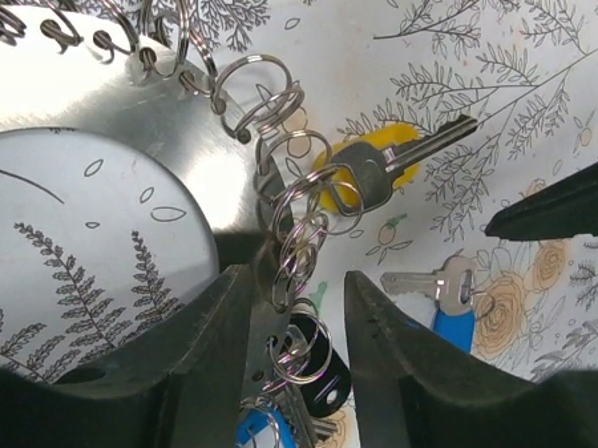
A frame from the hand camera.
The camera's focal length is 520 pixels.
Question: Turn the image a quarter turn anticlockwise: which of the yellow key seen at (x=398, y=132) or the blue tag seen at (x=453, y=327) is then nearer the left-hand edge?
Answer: the yellow key

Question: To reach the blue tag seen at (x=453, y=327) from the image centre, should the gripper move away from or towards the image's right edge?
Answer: towards

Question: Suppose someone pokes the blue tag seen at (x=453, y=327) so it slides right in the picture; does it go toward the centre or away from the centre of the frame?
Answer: away from the centre

